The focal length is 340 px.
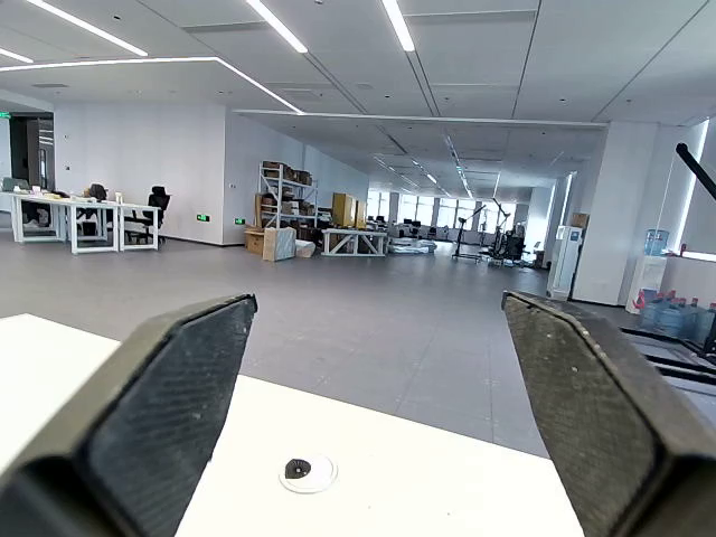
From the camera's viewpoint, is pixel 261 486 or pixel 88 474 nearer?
pixel 88 474

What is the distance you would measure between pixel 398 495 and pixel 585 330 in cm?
32.4

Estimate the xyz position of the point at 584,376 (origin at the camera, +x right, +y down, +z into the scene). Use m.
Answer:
(0.041, 0.018, 0.066)

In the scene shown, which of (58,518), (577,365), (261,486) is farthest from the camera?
(261,486)

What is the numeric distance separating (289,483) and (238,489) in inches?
1.78

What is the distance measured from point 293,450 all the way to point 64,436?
363 millimetres

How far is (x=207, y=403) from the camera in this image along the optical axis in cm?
7.5

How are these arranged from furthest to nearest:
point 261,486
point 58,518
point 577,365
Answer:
1. point 261,486
2. point 577,365
3. point 58,518

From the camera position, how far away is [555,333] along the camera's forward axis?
0.075m

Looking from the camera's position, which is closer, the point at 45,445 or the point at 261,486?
the point at 45,445

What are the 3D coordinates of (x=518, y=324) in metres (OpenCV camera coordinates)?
(0.039, 0.011, 0.092)

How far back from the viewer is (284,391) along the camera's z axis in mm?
482

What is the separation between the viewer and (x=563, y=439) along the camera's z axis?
72mm

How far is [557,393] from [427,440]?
378 mm

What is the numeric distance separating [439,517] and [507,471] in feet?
0.361

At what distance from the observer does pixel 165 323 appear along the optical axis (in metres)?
0.068

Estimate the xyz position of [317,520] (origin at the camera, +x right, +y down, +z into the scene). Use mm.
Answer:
(-48, 202, 290)

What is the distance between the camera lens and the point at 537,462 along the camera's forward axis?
0.393 metres

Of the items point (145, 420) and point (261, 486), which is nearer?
point (145, 420)

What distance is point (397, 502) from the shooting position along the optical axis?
0.318 meters

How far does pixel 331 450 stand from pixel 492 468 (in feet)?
0.588

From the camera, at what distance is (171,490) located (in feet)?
0.204

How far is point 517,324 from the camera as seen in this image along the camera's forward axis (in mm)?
93
